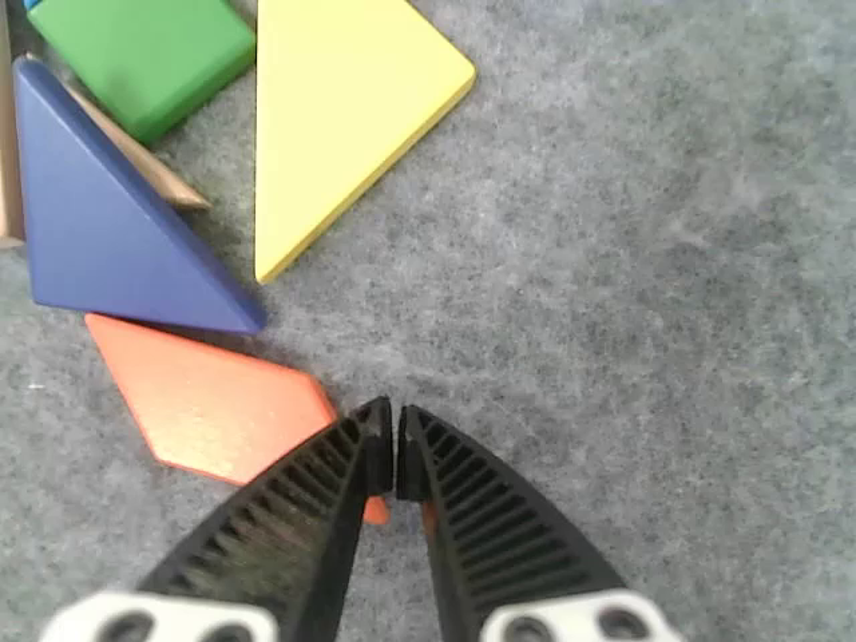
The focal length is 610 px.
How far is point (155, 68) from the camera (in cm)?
13.9
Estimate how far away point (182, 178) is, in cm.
14.3
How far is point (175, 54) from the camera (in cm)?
13.8
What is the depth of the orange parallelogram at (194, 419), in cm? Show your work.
Actual size ~ 2.7 cm
Opposite edges: (181, 466), (216, 347)
Size in pixels = sqrt((216 - 181)**2 + (466 - 347)**2) = 124 px
Distance from the camera = focal length * actual size / size in pixels = 610 * 2.7 / 124 = 13.3 cm
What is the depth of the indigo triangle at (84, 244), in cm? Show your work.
Actual size ~ 3.5 cm
Opposite edges: (32, 292), (150, 185)
Size in pixels = sqrt((150 - 32)**2 + (292 - 185)**2) = 159 px
Distance from the camera = focal length * actual size / size in pixels = 610 * 3.5 / 159 = 13.4 cm
